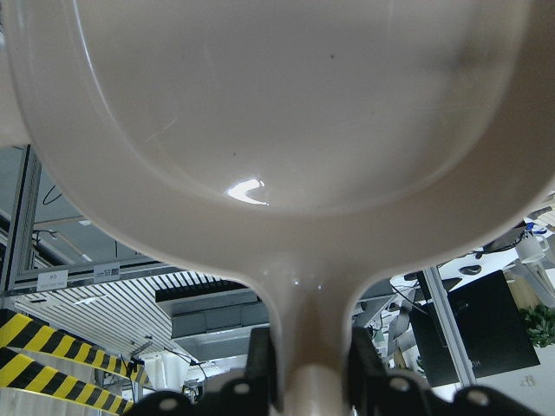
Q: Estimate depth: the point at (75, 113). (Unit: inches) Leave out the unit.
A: 6.8
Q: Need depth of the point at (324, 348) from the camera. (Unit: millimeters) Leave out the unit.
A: 141
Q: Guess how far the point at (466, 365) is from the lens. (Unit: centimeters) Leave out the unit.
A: 101.4
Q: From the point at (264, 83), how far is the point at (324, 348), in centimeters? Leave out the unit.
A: 12.5
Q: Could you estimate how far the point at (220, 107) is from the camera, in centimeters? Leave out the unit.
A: 19.9
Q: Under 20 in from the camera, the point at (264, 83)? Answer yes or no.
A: yes
